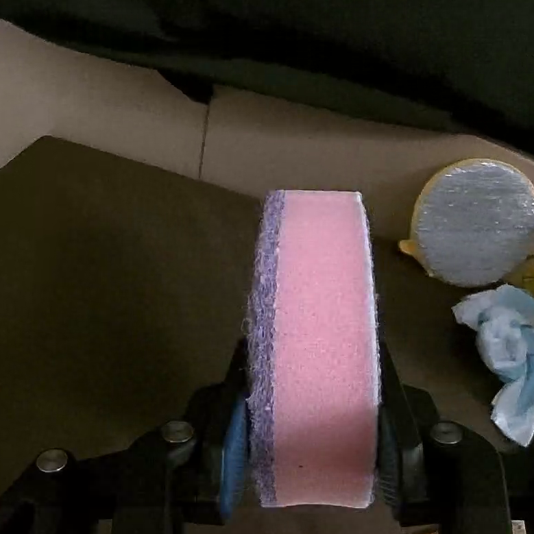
Input: How wide should I open the fingers to get around the pink sponge at pixel 314,373?
Output: 2.8 cm.
Input: What's the z-distance of the pink sponge at pixel 314,373 from the camera?
Output: 8.4 cm.
